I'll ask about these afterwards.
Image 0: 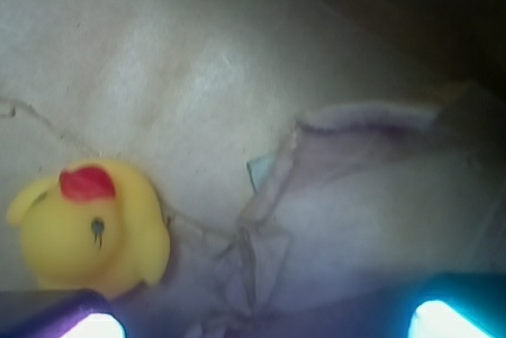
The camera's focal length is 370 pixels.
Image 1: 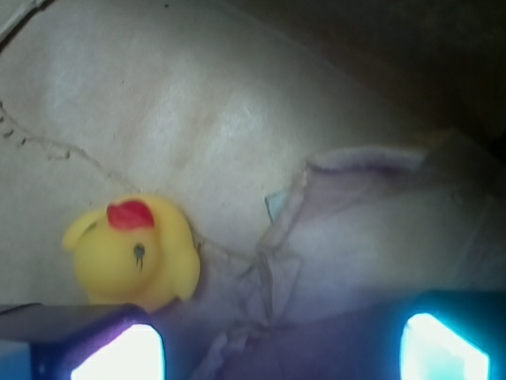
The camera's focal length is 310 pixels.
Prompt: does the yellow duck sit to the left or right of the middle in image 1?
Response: left

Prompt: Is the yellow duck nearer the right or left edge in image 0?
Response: left

